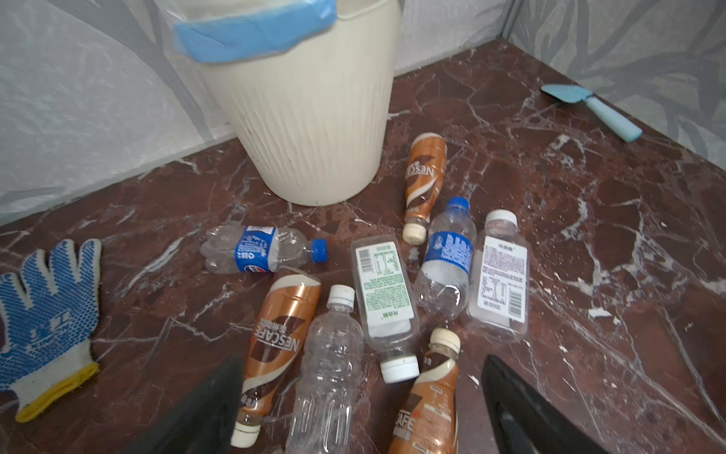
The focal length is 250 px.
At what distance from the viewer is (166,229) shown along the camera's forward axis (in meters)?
0.395

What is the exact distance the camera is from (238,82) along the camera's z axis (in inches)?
9.39

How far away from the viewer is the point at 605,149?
0.472 meters

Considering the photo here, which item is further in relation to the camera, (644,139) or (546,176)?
(644,139)

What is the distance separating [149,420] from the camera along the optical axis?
27.6 cm

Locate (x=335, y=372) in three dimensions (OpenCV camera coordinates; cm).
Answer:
(-2.5, 13.3, 24.8)

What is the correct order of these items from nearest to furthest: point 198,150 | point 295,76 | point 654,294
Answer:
point 295,76 < point 654,294 < point 198,150

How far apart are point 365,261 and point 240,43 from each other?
0.773ft

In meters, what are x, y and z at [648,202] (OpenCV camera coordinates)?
(0.465, -0.035, 0.413)

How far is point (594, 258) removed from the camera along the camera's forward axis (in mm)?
365

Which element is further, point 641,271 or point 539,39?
point 539,39

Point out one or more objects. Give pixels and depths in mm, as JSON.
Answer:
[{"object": "white-capped bottle", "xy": [326, 365], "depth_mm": 250}]

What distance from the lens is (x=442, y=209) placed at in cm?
41.0

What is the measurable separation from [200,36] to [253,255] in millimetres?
211

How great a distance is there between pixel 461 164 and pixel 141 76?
53.8 centimetres

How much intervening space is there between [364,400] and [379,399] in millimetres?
16

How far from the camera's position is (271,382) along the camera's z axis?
259mm

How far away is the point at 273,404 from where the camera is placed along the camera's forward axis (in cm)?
28.2
